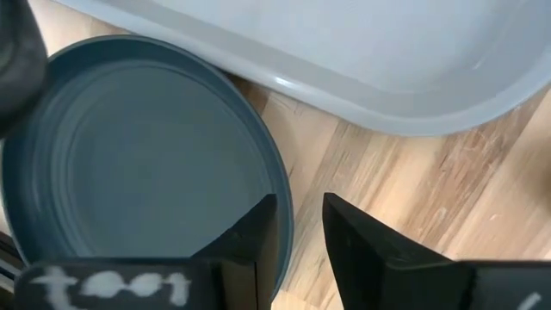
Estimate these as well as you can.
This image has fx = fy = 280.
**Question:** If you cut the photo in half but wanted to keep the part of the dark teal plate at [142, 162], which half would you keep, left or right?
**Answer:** Left

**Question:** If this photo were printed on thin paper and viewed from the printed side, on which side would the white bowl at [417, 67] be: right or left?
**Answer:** Right

